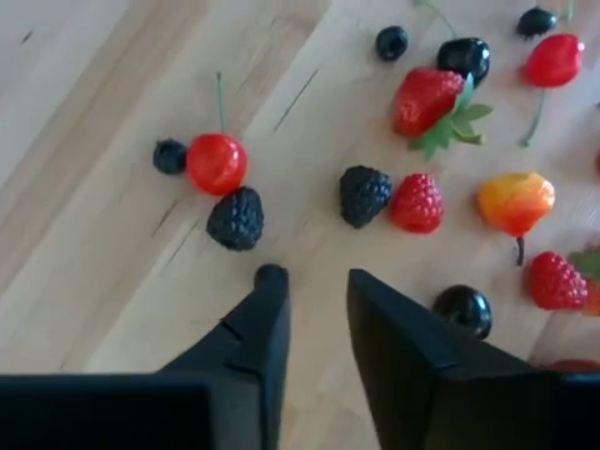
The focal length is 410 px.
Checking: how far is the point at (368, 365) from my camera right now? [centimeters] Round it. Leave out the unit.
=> 9
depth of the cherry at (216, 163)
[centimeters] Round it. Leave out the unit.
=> 16
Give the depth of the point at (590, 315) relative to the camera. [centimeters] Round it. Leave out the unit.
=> 21
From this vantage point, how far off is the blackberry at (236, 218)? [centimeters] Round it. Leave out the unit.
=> 16
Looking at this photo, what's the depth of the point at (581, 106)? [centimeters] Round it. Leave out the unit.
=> 22
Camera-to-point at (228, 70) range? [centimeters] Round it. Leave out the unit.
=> 18
